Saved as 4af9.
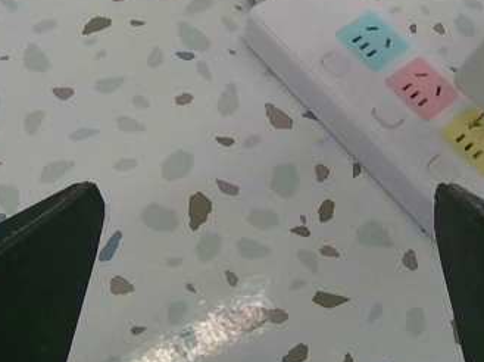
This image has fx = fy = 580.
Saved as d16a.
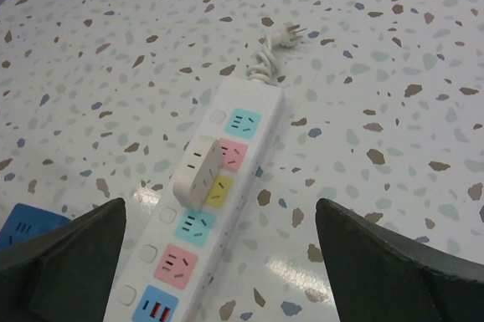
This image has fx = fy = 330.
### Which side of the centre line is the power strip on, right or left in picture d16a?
Left.

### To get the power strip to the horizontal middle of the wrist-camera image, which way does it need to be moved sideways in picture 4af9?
Left.

